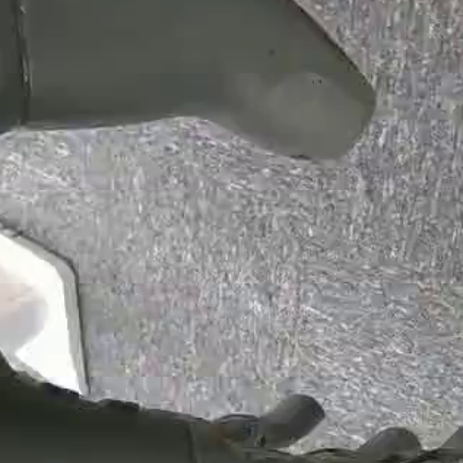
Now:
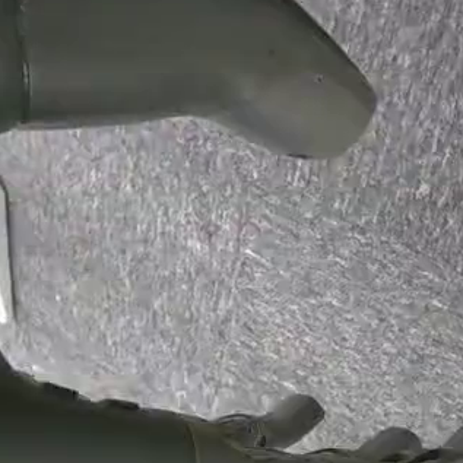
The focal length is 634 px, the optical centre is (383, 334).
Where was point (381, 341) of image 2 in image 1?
[450, 385]
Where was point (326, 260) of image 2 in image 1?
[387, 309]
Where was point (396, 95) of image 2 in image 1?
[444, 140]
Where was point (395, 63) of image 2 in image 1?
[440, 110]
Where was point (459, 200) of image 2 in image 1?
out of view
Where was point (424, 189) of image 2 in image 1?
out of view
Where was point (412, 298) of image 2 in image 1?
out of view
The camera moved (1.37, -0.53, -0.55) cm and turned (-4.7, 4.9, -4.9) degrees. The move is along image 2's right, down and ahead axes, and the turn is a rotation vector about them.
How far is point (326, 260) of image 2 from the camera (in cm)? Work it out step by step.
In image 1: (387, 309)
Lens distortion: small
Corrected for the turn = (387, 309) rotated by (4.7, -4.9, 4.9) degrees = (337, 255)
Parallax in x = 337 - 326 = 11 px
Pixels from centre = 337 - 383 = -46 px
Depth = (focal length * move right - pixels from centre * move ahead) / parallax = (634 * 1.37 - (-46) * (-0.55)) / 11 = (868.58 - 25.3) / 11 = 843.28 / 11 = 76.7 cm
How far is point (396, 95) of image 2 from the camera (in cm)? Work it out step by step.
In image 1: (444, 140)
Lens distortion: small
Corrected for the turn = (444, 140) rotated by (4.7, -4.9, 4.9) degrees = (410, 87)
Parallax in x = 410 - 396 = 14 px
Pixels from centre = 410 - 383 = 27 px
Depth = (focal length * move right - pixels from centre * move ahead) / parallax = (634 * 1.37 - 27 * (-0.55)) / 14 = (868.58 - (-14.85)) / 14 = 883.43 / 14 = 63.1 cm
